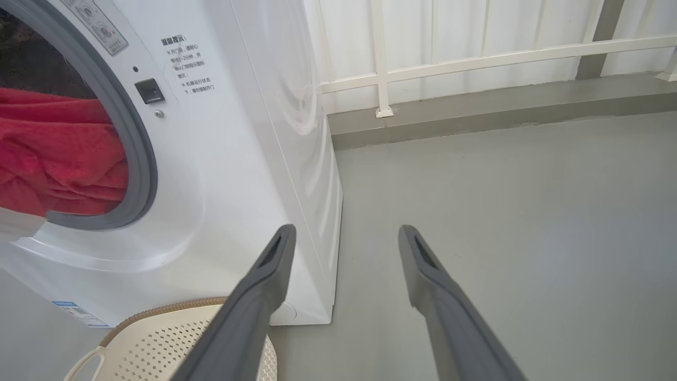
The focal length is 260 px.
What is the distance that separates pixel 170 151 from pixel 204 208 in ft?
0.24

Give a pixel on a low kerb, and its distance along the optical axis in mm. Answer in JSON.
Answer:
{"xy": [476, 110], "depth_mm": 1010}

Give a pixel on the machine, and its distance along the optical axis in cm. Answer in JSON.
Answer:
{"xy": [237, 159], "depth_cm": 27.2}

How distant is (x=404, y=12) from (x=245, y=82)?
40.39 inches

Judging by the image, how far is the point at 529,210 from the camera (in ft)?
2.14

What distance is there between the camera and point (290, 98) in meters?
0.37

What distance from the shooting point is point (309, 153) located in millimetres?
456

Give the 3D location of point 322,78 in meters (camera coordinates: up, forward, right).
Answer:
(0.585, 1.117, -0.066)

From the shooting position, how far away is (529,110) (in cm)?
94.5

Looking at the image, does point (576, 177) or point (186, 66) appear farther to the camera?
point (576, 177)

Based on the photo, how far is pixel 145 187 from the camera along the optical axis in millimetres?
328

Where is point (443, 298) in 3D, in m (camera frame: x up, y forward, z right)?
(-0.023, 0.071, 0.029)

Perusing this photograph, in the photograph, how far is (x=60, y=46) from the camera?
0.734 ft

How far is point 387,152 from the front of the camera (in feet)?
3.37

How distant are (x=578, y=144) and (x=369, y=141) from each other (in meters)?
0.71

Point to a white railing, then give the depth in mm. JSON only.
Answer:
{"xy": [478, 62], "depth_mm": 997}

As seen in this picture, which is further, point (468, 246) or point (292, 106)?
point (468, 246)

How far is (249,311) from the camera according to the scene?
6.9cm

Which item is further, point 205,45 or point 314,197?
point 314,197
